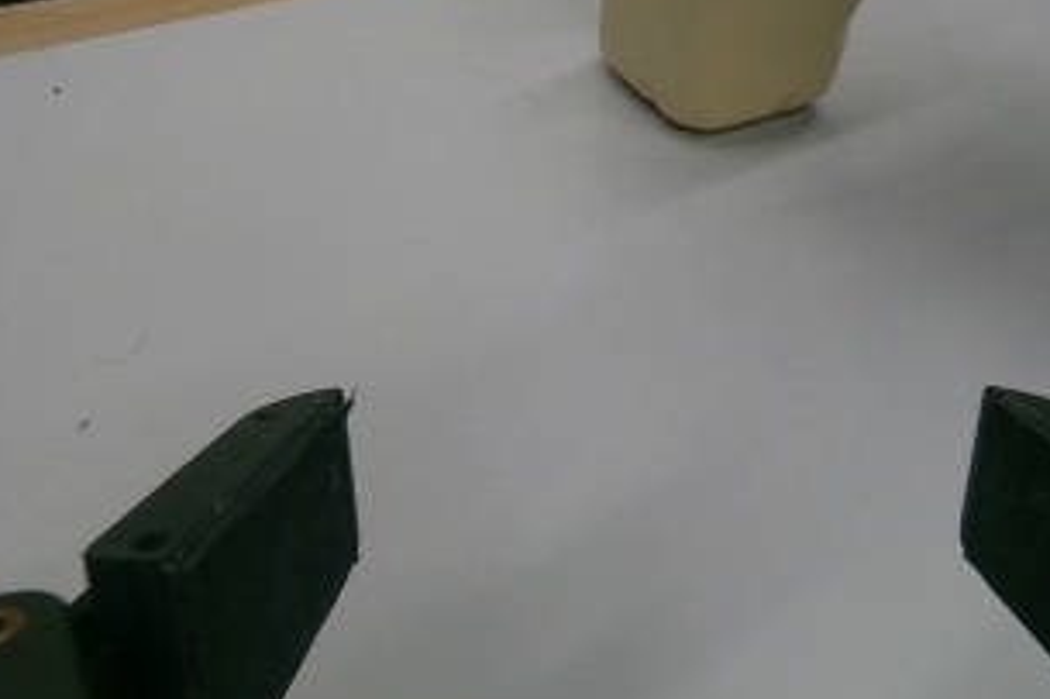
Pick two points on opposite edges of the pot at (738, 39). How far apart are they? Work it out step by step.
Physical size ≈ 9.6 cm
Edges: (600, 49), (841, 49)
Apparent size = 841 − 600 = 241 px
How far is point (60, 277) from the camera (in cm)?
22.8
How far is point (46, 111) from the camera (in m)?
0.282
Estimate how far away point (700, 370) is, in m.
0.220
